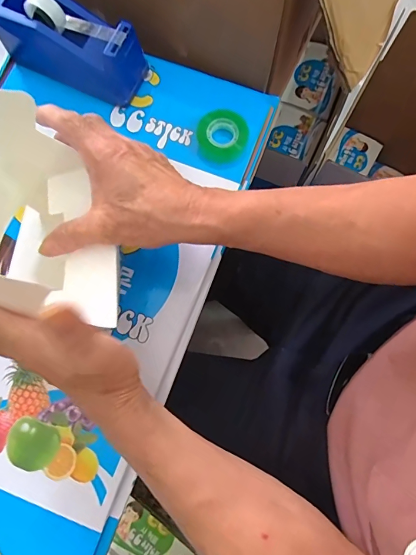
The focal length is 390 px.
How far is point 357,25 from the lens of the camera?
41.6 centimetres

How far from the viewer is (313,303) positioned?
42.4 cm

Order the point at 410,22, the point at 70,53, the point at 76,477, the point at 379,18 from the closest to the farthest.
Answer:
the point at 76,477
the point at 70,53
the point at 379,18
the point at 410,22

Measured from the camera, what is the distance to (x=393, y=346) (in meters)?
0.294

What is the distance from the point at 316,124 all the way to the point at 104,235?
0.547 meters

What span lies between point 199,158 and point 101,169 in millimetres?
156

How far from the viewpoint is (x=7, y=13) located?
39.0 centimetres

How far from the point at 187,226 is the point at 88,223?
0.255 feet

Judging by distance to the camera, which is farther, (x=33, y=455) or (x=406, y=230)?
(x=33, y=455)

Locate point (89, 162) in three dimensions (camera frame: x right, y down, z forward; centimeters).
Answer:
(-9.1, -8.9, 29.9)

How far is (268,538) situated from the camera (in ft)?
0.880

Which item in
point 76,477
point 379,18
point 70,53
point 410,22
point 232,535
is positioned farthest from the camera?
point 410,22

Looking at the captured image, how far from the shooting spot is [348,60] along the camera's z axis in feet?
1.397

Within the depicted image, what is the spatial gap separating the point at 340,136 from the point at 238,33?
0.615 metres

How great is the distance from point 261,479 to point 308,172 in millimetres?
439

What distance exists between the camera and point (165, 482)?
0.276 metres

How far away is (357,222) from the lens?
0.968 feet

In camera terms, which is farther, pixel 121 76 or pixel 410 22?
pixel 410 22

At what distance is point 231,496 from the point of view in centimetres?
27.9

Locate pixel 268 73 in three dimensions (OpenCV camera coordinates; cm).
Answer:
(6.8, -22.8, 43.7)

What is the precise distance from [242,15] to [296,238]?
0.238 m

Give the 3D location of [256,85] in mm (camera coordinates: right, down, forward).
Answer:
(56, -222, 452)

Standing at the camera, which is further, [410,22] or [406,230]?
[410,22]
